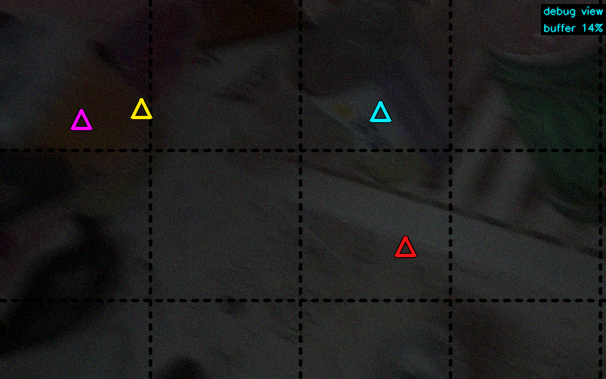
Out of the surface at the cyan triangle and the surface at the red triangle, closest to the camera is the surface at the cyan triangle.
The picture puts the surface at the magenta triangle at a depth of 240 mm.
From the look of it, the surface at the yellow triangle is 260 mm from the camera.
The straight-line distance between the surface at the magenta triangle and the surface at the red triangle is 292 mm.
